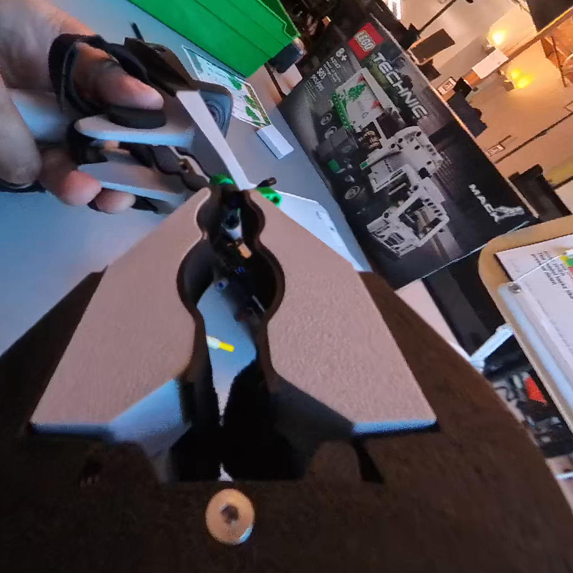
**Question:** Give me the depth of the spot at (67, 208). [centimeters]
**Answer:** 23.9 cm

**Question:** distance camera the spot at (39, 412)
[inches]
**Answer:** 2.5 in

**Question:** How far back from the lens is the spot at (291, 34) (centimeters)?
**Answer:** 57.4 cm

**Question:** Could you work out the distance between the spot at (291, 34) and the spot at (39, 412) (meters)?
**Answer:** 0.652 m

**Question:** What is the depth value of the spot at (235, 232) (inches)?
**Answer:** 6.1 in

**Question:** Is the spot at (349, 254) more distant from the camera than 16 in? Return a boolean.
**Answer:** True

